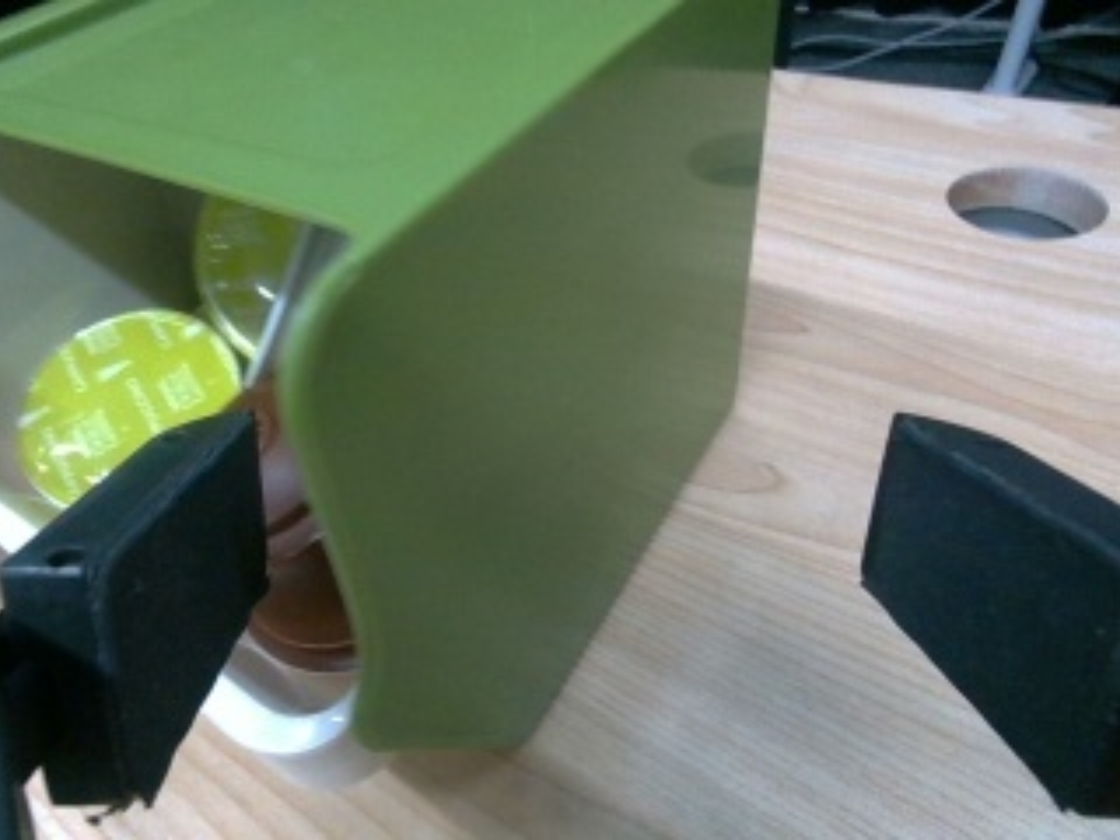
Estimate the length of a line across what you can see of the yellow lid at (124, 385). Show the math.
Physical size ≈ 5.2 cm
Endpoints: (17, 453), (213, 330)
Apparent size = √((213 - 17)² + (453 - 330)²) = 231 px
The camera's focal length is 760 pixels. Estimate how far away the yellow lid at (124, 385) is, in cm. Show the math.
Depth = focal length · physical size / apparent size = 760 · 5.2 / 231 = 17.1 cm
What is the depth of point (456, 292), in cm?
8.8
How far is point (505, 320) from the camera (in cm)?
10.0
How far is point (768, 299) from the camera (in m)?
0.26
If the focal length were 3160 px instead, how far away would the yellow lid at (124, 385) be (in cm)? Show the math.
Depth = focal length · physical size / apparent size = 3160 · 5.2 / 231 = 71.1 cm
